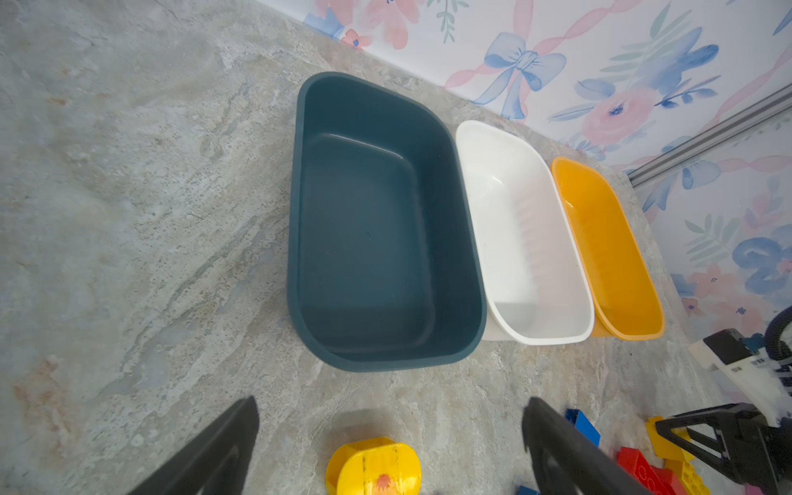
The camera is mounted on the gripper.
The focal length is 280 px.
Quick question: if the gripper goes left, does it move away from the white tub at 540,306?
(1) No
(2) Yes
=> (2) Yes
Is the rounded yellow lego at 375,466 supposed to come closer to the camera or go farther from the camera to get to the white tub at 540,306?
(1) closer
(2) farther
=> (2) farther
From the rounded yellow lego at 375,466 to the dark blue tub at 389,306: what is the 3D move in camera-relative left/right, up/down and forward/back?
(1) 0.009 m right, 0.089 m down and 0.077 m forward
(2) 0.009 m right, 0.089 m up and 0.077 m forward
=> (2) 0.009 m right, 0.089 m up and 0.077 m forward
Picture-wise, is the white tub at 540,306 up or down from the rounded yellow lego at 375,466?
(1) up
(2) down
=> (1) up
